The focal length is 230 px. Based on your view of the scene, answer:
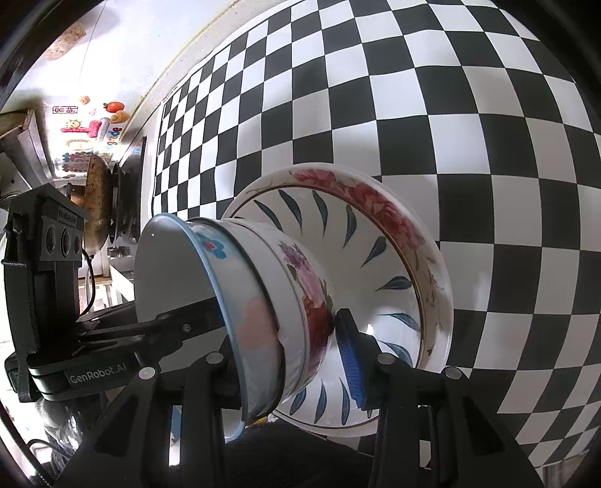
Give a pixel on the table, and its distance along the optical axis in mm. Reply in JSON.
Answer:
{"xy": [469, 112], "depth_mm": 93}

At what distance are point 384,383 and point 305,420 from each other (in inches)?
4.83

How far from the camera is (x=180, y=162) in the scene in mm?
301

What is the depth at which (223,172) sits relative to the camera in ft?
0.766

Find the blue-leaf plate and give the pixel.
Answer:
(376,240)

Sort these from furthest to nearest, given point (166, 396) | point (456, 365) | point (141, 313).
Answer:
point (141, 313), point (456, 365), point (166, 396)

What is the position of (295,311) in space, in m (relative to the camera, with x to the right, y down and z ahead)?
(-0.001, 0.023, 0.095)

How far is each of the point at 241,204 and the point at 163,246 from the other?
0.064 metres

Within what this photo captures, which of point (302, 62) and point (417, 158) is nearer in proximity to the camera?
point (417, 158)

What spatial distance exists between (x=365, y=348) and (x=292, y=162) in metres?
0.147

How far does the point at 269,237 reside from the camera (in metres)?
0.108

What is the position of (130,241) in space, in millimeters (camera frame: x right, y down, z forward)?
(-462, -36, 521)

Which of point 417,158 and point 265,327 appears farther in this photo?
point 417,158

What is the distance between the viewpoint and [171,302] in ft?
0.483

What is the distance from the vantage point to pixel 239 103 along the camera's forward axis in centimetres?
21.1

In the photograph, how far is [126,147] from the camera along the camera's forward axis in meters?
0.572

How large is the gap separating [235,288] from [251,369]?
29 mm

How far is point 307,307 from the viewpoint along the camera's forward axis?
101 mm

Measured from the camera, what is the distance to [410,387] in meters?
0.062
